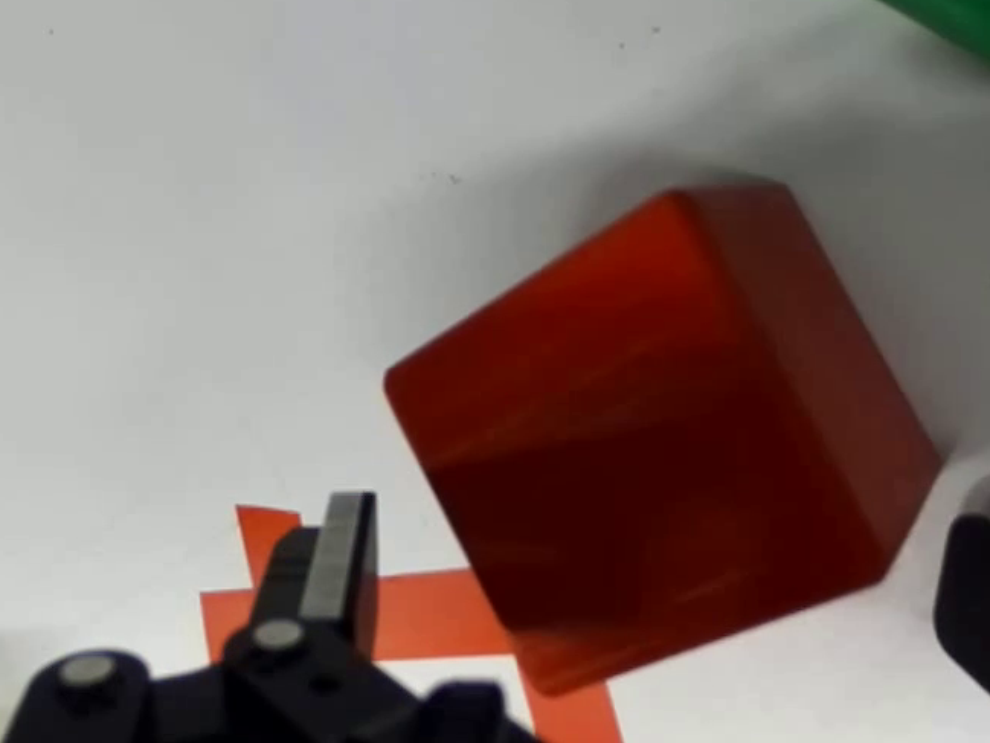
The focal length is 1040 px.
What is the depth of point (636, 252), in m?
0.12
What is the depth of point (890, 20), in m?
0.15
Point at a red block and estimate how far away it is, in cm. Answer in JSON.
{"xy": [675, 452], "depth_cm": 12.0}
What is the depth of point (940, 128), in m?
0.15
